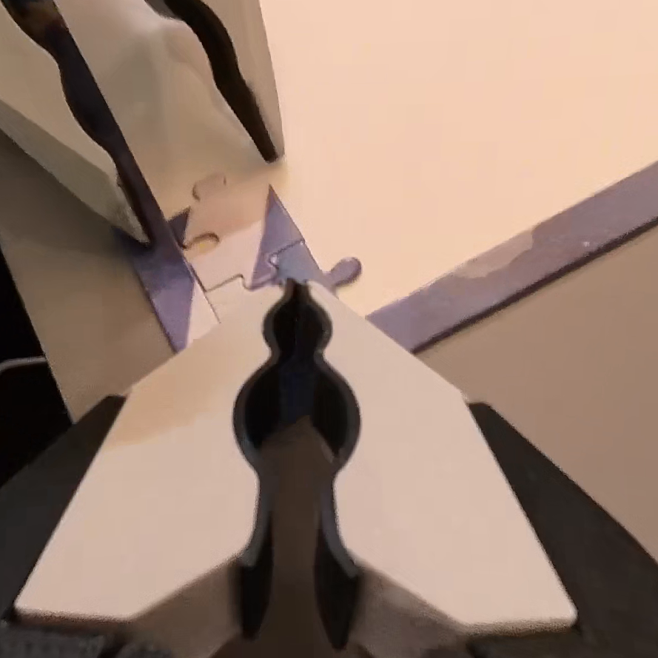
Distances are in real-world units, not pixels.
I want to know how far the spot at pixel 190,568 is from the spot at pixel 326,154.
0.137 metres.
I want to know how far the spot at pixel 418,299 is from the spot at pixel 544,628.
0.105 metres.
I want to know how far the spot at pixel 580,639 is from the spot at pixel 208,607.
0.040 metres.
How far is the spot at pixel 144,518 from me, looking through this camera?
0.073 metres.
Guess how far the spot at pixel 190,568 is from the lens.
0.068 metres.
